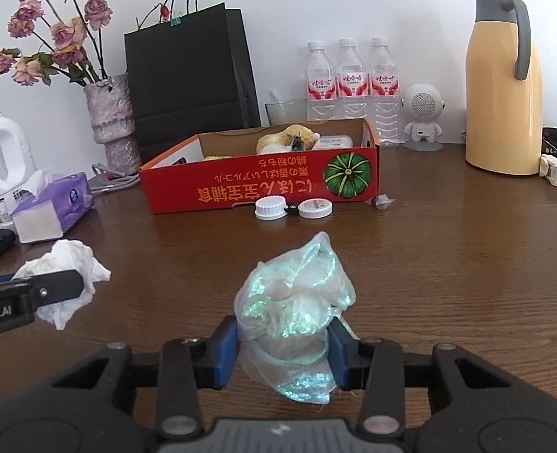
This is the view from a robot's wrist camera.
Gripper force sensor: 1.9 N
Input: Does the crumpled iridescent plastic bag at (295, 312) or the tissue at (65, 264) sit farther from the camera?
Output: the tissue
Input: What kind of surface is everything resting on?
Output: Everything is resting on a dark brown wooden tabletop.
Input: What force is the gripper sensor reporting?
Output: The gripper force sensor reports 1.9 N.
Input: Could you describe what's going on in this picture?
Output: A dark gripper with blue fingertips is around a crumpled, shiny see-through bundle, while another dark gripper at the left holds a crumpled white tissue. Behind them are an open red box, a black bag, water bottles, a vase of pink flowers and a tan jug. A small white fan-like gadget and a purple tissue pack are also there.
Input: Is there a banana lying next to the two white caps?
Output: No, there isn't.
